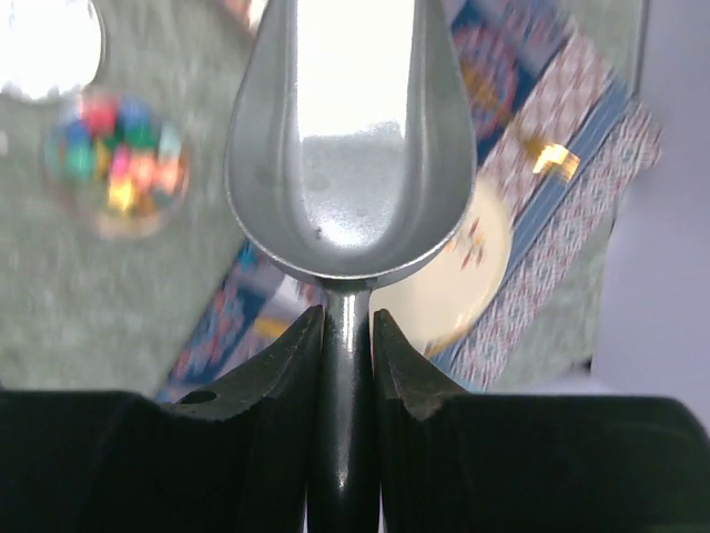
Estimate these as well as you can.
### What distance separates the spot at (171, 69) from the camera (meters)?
About 0.342 meters from the camera.

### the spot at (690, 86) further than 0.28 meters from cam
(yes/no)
Yes.

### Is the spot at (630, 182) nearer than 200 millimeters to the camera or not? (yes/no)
No.

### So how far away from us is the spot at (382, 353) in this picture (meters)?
Its depth is about 0.101 meters.

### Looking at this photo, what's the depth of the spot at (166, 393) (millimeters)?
Depth: 415 millimeters.

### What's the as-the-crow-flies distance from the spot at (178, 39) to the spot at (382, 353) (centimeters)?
That's roughly 34.1 centimeters.

